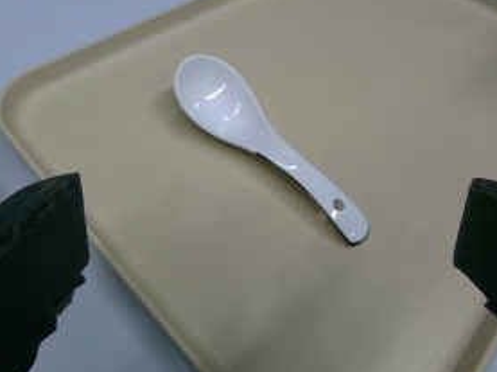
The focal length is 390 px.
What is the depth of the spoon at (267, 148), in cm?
21.0
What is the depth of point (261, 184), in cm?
20.9
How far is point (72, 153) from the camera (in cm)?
20.8
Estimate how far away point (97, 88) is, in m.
0.237
